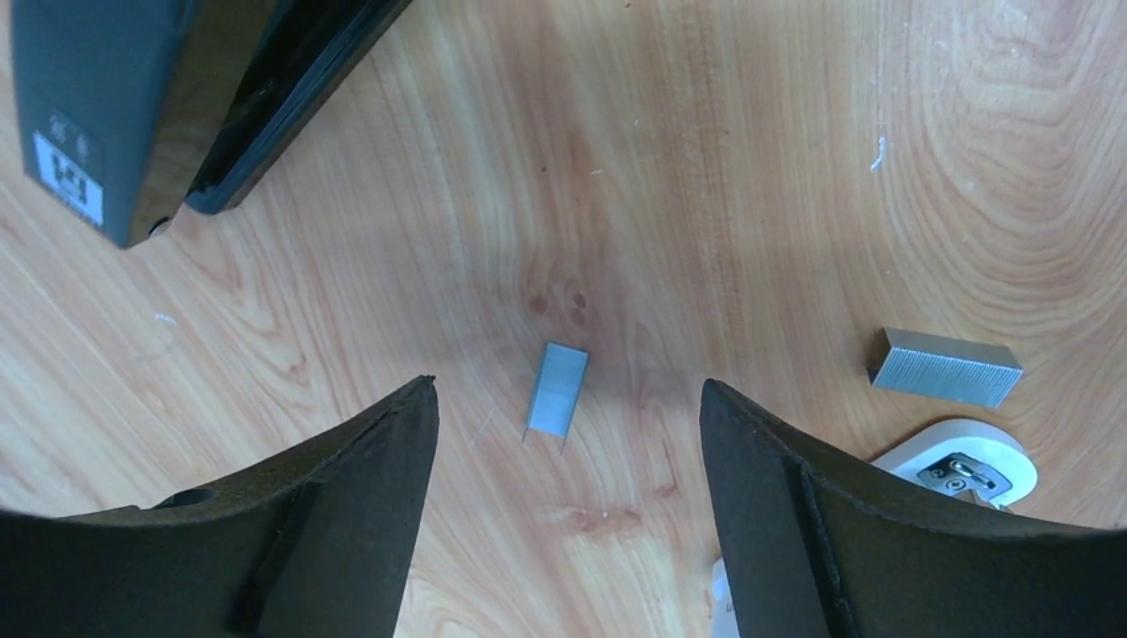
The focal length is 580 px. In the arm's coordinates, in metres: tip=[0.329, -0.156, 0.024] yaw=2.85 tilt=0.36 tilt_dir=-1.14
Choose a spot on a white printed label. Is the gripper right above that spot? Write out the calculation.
White printed label: at (64, 178)
Spot straight below the gripper: (580, 360)
Offset right in the picture ≈ -0.094 m
Offset up in the picture ≈ 0.059 m
Picture right, in the arm's axes = (cos(yaw), sin(yaw)) = (cos(2.85), sin(2.85)) = (-0.958, 0.287)
Picture up, in the arm's axes = (-sin(yaw), cos(yaw)) = (-0.287, -0.958)
Move = offset right × picture right + offset up × picture up = -0.094 × (-0.958, 0.287) + 0.059 × (-0.287, -0.958) = (0.073, -0.083) m
New position = tip + move = (0.329, -0.156) + (0.073, -0.083) = (0.402, -0.239) m
Distance to move = √(0.073² + (-0.083)²) = 0.111 m
Lined up (within 0.02 m)? 0.111 ≥ 0.02, so no
